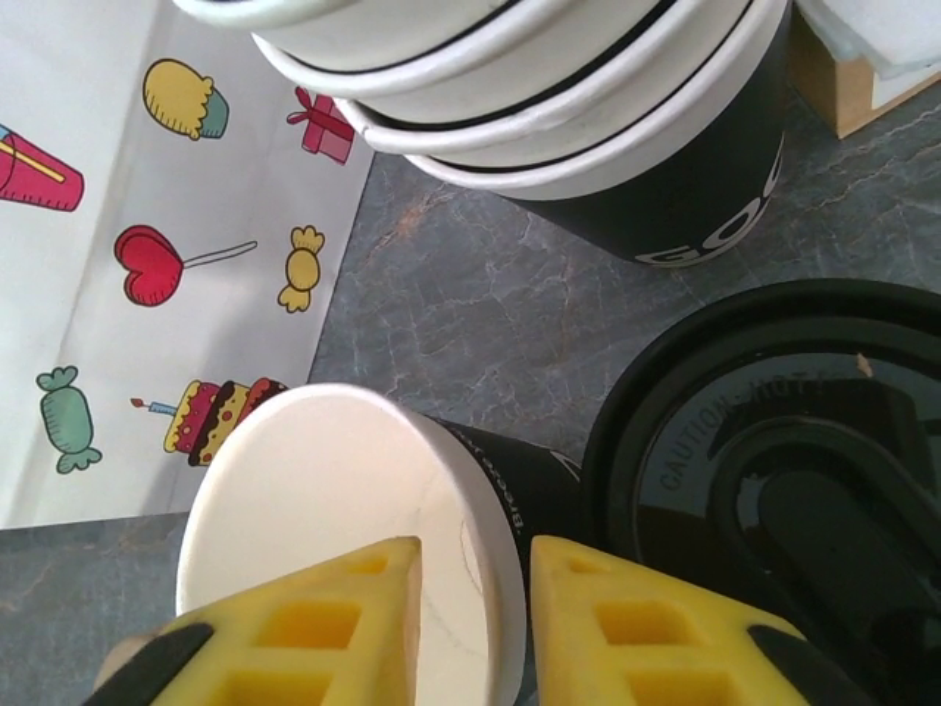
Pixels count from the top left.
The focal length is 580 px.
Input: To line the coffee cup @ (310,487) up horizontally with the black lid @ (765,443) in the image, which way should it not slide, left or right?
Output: left
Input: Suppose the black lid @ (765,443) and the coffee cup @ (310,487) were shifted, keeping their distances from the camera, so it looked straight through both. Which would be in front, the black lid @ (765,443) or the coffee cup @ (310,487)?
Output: the black lid
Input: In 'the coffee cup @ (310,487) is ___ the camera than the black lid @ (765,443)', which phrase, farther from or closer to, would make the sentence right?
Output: farther from
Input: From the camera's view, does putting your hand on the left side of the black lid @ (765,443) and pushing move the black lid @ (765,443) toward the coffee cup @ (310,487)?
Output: no
